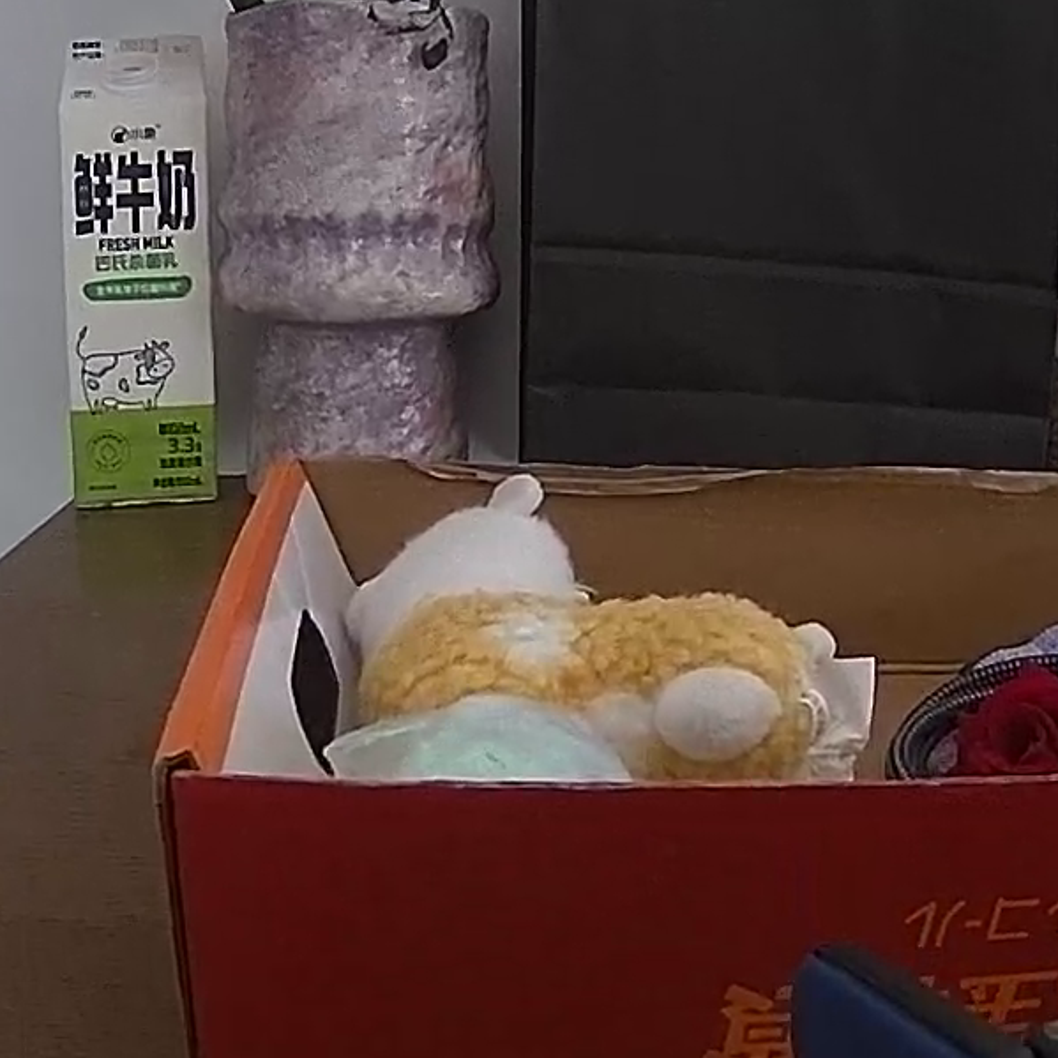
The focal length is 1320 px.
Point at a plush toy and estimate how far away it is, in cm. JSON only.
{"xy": [695, 686], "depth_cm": 26.1}
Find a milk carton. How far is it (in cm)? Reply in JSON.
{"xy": [135, 96], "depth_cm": 58.0}
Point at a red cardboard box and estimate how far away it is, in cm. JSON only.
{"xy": [389, 958], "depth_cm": 20.0}
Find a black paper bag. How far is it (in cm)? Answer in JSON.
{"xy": [792, 73], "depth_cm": 53.6}
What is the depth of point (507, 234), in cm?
61.6
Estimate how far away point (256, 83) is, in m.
0.557
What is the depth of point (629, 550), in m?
0.408
